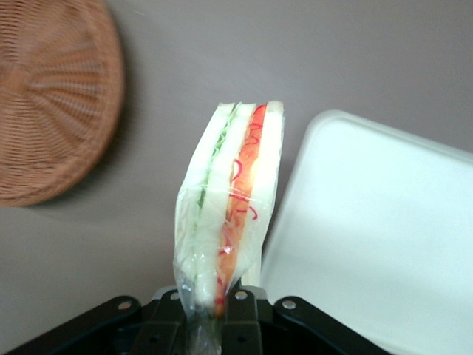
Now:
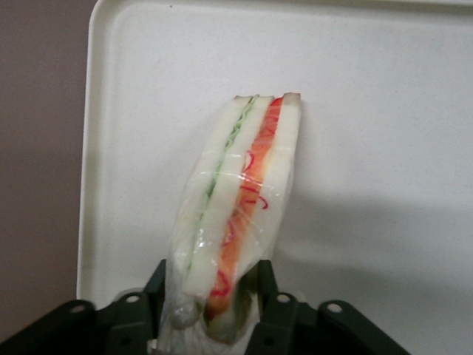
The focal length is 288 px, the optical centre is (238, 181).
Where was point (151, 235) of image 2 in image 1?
[307, 252]
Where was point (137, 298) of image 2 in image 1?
on the gripper
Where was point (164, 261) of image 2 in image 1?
on the gripper
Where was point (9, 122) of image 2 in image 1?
hidden
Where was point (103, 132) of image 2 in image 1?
[294, 186]
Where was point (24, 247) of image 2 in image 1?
hidden
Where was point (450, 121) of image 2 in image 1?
out of view
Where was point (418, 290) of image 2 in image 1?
[453, 305]
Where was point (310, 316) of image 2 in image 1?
on the gripper
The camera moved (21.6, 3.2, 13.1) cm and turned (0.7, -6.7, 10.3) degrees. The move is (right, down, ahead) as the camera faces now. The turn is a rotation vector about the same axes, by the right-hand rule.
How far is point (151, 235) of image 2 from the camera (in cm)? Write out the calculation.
Match in image 1: (307, 252)
Lens distortion: small
Corrected for the turn = (307, 252) rotated by (-0.7, 6.7, -10.3) degrees = (357, 241)
Shift in x = 357 - 151 = 206 px
Pixels from centre = 357 - 238 = 119 px
Depth = (focal length * move right - pixels from centre * move ahead) / shift = (288 * 21.6 - 119 * 13.1) / 206 = (6220.8 - 1558.9) / 206 = 4661.9 / 206 = 22.6 cm
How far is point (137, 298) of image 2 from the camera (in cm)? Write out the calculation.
Match in image 1: it moves with the camera, so can't triangulate
Depth ≈ 11.6 cm
